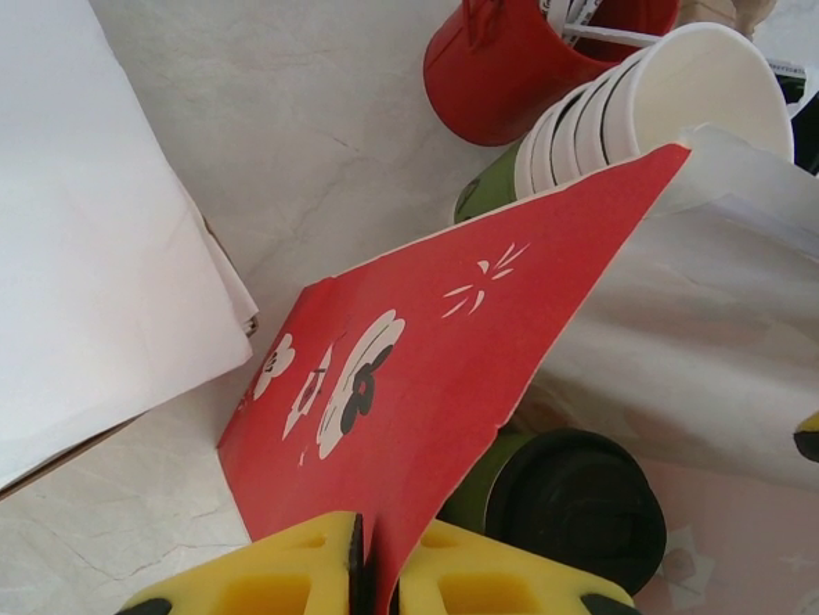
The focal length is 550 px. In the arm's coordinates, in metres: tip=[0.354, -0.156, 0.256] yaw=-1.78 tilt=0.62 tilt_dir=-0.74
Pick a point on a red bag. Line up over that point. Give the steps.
Red bag: pixel (404, 376)
Spot straight below the gripper: (302, 483)
Error right in the picture ~ 0.017 m
Error up in the picture ~ 0.028 m
Picture right, in the arm's axes = (cos(yaw), sin(yaw)) = (cos(-1.78), sin(-1.78)) = (-0.208, -0.978)
Picture up, in the arm's axes = (-sin(yaw), cos(yaw)) = (0.978, -0.208)
Move = error right * picture right + error up * picture up = 0.017 * (-0.208, -0.978) + 0.028 * (0.978, -0.208) = (0.024, -0.022) m
Target = tip + move = (0.354, -0.156) + (0.024, -0.022) = (0.378, -0.178) m
Length of the move = sqrt(0.024**2 + (-0.022)**2) = 0.033 m
Already lined up (within 0.02 m)? 0.033 >= 0.02, so no
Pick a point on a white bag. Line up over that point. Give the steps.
White bag: pixel (60, 236)
Spot straight below the gripper: (302, 483)
Error right in the picture ~ -0.079 m
Error up in the picture ~ 0.089 m
Picture right, in the arm's axes = (cos(yaw), sin(yaw)) = (cos(-1.78), sin(-1.78)) = (-0.208, -0.978)
Picture up, in the arm's axes = (-sin(yaw), cos(yaw)) = (0.978, -0.208)
Move = error right * picture right + error up * picture up = -0.079 * (-0.208, -0.978) + 0.089 * (0.978, -0.208) = (0.103, 0.059) m
Target = tip + move = (0.354, -0.156) + (0.103, 0.059) = (0.457, -0.097) m
Length of the move = sqrt(0.103**2 + 0.059**2) = 0.119 m
Already lined up (within 0.02 m)? 0.119 >= 0.02, so no
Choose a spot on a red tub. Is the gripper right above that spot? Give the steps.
Red tub: pixel (508, 63)
Spot straight below the gripper: (302, 483)
Error right in the picture ~ 0.134 m
Error up in the picture ~ 0.194 m
Picture right, in the arm's axes = (cos(yaw), sin(yaw)) = (cos(-1.78), sin(-1.78)) = (-0.208, -0.978)
Picture up, in the arm's axes = (-sin(yaw), cos(yaw)) = (0.978, -0.208)
Move = error right * picture right + error up * picture up = 0.134 * (-0.208, -0.978) + 0.194 * (0.978, -0.208) = (0.162, -0.171) m
Target = tip + move = (0.354, -0.156) + (0.162, -0.171) = (0.516, -0.327) m
Length of the move = sqrt(0.162**2 + (-0.171)**2) = 0.236 m
Lined up (within 0.02 m)? 0.236 >= 0.02, so no
